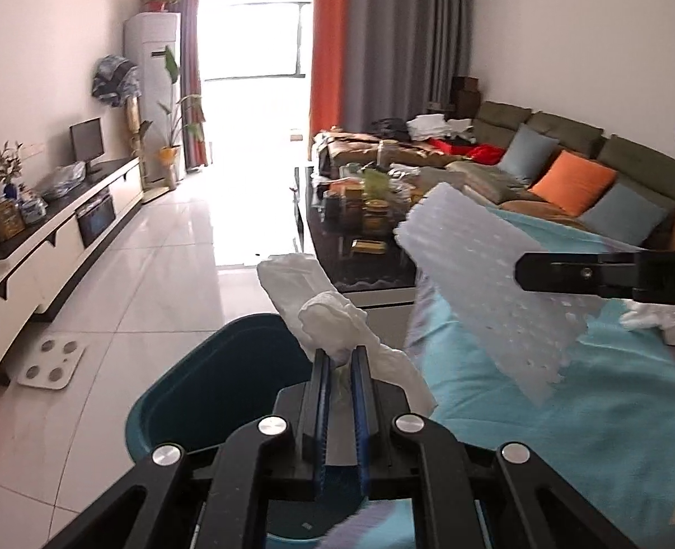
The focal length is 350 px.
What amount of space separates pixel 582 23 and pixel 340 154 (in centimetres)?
212.0

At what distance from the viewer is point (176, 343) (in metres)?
1.189

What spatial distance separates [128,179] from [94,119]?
621mm

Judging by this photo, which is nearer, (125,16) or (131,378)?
(131,378)

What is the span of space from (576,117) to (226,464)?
2683 mm

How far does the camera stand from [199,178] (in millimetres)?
3047

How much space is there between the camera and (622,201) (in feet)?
4.053

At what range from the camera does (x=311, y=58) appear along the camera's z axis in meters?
2.906

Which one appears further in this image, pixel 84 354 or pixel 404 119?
pixel 404 119

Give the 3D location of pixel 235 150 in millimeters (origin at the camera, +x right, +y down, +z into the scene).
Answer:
(-1118, -1353, 3473)

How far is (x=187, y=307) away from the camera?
1.381 m

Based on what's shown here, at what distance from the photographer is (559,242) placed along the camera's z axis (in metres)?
0.377

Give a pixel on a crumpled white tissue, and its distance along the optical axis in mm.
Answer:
[328, 312], 134 mm

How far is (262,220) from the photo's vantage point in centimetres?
221.7

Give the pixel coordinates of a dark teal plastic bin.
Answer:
(200,385)

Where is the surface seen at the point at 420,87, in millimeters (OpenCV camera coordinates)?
(885, -1983, 3186)

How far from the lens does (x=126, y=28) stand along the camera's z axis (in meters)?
2.045

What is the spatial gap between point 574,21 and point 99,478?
3502 mm
